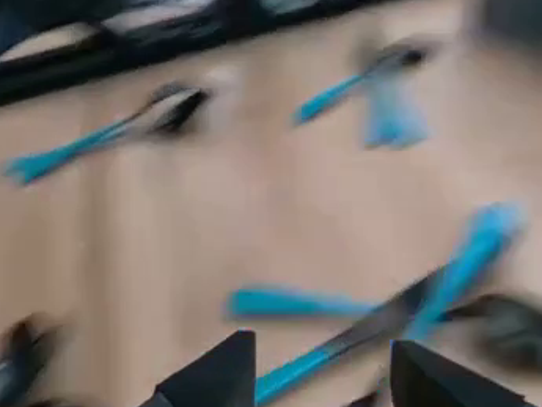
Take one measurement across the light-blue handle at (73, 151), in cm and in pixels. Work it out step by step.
True span ≈ 10.6 cm
Endpoints: (7, 175), (123, 134)
Span in the image = sqrt((123 - 7)^2 + (175 - 134)^2) = 123 px
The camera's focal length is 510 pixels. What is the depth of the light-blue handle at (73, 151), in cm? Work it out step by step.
Depth = focal length * true span / span in the image = 510 * 10.6 / 123 = 44.0 cm
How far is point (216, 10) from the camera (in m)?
0.562
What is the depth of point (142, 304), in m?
0.321
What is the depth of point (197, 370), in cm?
8.3
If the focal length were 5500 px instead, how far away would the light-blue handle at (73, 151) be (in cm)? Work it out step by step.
Depth = focal length * true span / span in the image = 5500 * 10.6 / 123 = 474.0 cm
